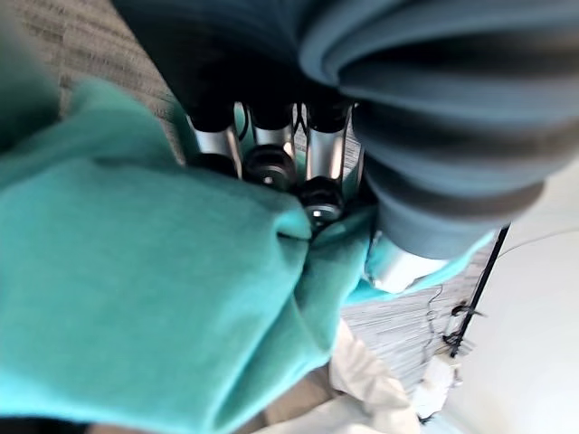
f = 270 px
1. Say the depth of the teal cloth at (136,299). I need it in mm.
~72 millimetres
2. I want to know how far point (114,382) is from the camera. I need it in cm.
~6.8 centimetres
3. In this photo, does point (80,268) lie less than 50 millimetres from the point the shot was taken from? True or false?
false
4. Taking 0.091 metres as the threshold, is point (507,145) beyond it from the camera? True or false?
false
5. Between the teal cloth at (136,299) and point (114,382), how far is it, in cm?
~2.0 centimetres
